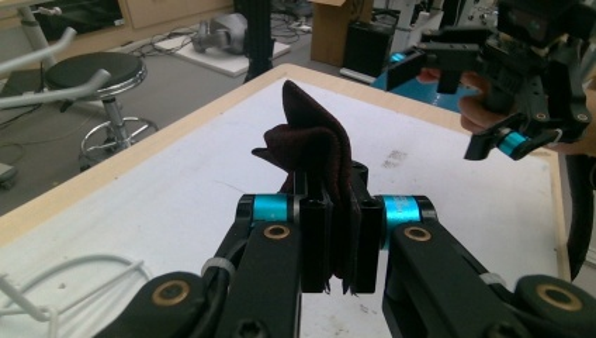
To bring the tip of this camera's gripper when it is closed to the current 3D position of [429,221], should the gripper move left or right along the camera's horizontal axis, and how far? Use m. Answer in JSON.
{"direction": "right", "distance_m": 0.024}

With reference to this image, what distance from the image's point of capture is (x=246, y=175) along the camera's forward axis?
1.363ft

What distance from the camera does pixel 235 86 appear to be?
1996 millimetres

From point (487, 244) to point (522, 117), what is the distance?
0.198 meters

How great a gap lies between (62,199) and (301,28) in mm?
2888

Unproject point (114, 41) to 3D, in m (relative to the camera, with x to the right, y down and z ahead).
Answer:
(-1.425, -0.986, 2.348)

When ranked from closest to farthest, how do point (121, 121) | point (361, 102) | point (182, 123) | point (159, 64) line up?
point (182, 123) → point (361, 102) → point (121, 121) → point (159, 64)

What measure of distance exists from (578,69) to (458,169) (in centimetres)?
25.0

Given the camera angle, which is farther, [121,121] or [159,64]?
[159,64]

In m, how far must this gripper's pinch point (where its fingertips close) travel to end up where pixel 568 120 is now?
0.201

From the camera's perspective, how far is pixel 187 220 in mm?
353

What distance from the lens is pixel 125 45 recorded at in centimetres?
241.6

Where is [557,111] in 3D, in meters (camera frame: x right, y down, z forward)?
(0.185, -0.041, 0.216)

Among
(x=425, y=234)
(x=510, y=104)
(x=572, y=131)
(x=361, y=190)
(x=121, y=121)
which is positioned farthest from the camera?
(x=121, y=121)

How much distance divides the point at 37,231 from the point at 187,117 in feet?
0.950

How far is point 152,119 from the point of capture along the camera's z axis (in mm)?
1672

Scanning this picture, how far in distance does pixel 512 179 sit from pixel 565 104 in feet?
0.881

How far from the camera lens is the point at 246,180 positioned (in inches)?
16.04

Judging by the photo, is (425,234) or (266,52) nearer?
(425,234)

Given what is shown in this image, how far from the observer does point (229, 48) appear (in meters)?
2.245

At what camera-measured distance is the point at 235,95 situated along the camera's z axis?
623mm

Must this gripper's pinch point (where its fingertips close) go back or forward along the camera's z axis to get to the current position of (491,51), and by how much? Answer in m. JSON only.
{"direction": "forward", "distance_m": 0.129}

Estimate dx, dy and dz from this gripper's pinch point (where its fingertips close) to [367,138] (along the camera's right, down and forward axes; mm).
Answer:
(104, -57, 385)

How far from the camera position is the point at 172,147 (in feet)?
1.490

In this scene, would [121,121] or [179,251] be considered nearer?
[179,251]

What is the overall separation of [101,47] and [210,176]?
250.5 cm

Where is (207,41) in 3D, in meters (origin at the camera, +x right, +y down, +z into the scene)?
(-0.669, -0.936, 2.239)
